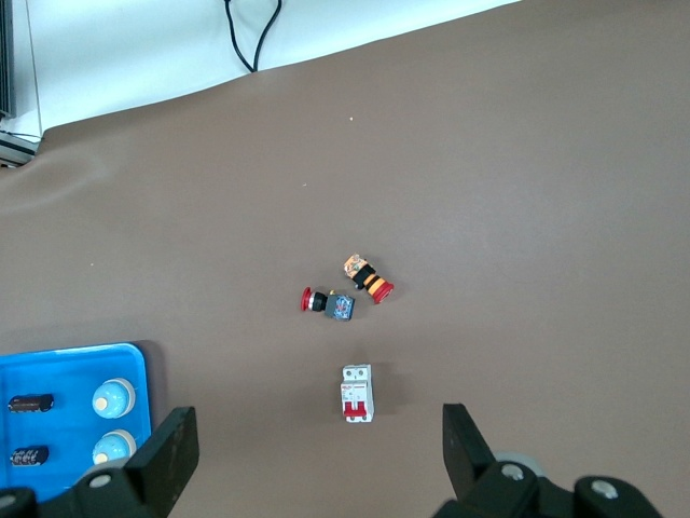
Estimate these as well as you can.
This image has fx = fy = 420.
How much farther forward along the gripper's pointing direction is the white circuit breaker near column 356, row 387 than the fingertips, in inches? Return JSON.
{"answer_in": 15.6}
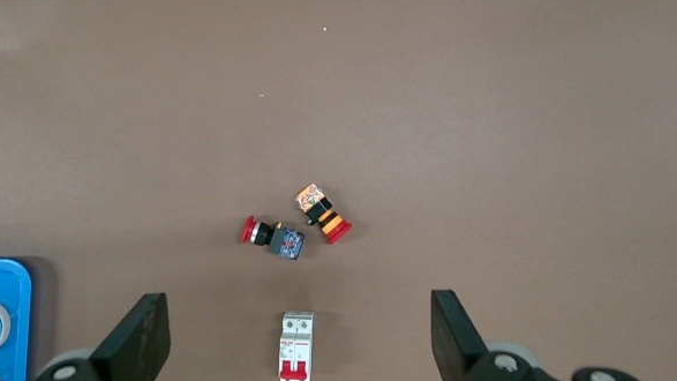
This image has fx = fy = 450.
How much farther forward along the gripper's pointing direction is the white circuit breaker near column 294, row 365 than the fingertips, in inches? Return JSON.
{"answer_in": 12.9}
